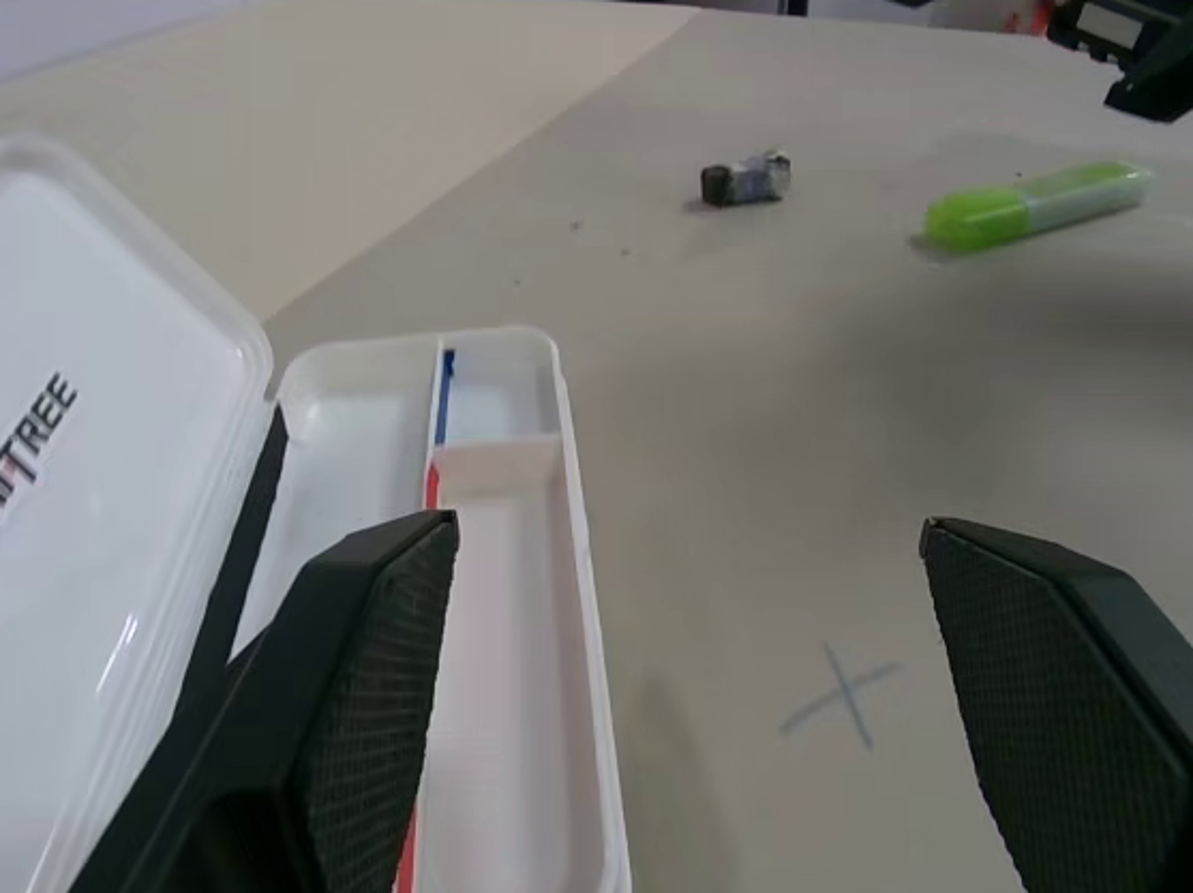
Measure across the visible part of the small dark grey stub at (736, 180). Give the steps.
Physical size ≈ 3.9 cm
Opposite edges: (701, 185), (788, 174)
Size in pixels = √((788 - 701)² + (185 - 174)²) = 88 px
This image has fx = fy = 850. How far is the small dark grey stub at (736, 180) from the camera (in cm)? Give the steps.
Distance = focal length × physical size / size in pixels = 850 × 3.9 / 88 = 37.7 cm
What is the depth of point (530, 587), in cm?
20.5
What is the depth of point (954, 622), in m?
0.10
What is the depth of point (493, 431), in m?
0.24
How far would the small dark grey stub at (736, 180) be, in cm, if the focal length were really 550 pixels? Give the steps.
Distance = focal length × physical size / size in pixels = 550 × 3.9 / 88 = 24.4 cm
